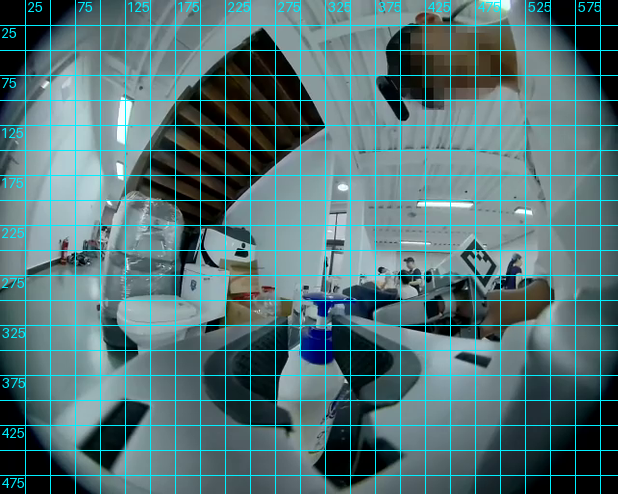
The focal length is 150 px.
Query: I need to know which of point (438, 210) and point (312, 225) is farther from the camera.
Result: point (438, 210)
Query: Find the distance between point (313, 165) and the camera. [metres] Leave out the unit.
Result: 1.58
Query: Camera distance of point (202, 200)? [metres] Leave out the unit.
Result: 1.70
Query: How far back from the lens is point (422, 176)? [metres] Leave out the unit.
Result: 2.07
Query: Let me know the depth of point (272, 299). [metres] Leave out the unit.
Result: 1.24
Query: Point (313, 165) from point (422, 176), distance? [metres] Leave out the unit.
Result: 2.04
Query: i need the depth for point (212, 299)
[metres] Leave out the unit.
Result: 0.79
